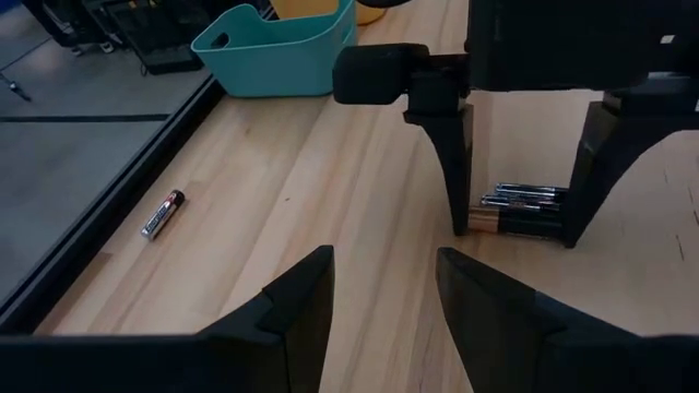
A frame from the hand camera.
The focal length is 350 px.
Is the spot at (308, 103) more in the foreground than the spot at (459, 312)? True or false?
False.
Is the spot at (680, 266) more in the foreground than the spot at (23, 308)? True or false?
True.
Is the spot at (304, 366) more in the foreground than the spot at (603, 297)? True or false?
True.
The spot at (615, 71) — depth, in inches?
Approximately 3.9 inches.
